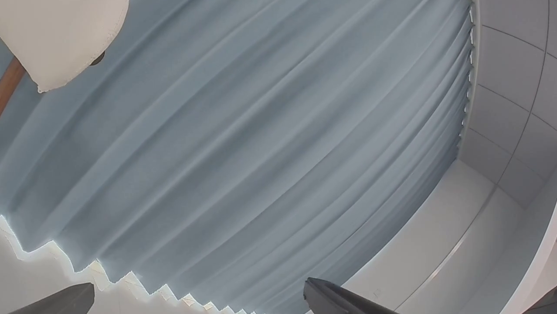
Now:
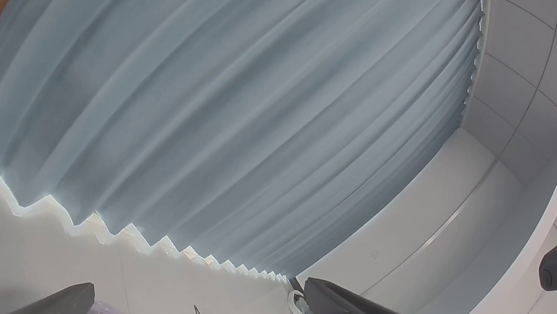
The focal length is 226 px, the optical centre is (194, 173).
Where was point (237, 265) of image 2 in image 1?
[236, 310]
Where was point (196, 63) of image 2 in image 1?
[196, 125]
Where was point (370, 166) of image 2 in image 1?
[368, 208]
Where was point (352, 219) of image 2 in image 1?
[353, 260]
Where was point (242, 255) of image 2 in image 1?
[242, 301]
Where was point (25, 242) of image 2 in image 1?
[28, 287]
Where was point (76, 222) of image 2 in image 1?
[77, 268]
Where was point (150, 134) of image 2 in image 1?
[151, 191]
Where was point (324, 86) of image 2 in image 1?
[319, 140]
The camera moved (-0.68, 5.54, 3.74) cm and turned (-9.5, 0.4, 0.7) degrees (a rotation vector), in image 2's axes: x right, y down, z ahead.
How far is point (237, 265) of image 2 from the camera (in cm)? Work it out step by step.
Match in image 1: (236, 310)
Lens distortion: too large to triangulate
Estimated depth ≈ 156.5 cm
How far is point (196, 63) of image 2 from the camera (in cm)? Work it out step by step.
Match in image 1: (196, 125)
Lens distortion: too large to triangulate
Estimated depth ≈ 58.0 cm
